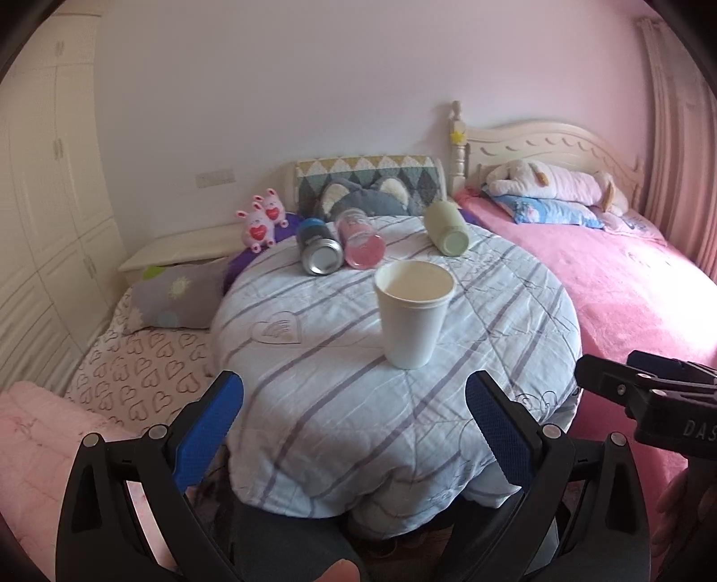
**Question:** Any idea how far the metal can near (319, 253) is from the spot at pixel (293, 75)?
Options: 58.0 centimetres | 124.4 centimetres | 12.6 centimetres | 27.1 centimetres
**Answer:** 124.4 centimetres

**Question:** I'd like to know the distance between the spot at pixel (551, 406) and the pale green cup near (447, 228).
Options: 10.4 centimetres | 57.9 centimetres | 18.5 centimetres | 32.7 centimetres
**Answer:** 32.7 centimetres

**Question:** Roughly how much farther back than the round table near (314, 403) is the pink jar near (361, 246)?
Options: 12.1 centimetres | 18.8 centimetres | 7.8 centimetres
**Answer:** 18.8 centimetres

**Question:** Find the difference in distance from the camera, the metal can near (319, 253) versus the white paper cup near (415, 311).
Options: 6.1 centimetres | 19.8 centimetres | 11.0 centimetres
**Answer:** 19.8 centimetres

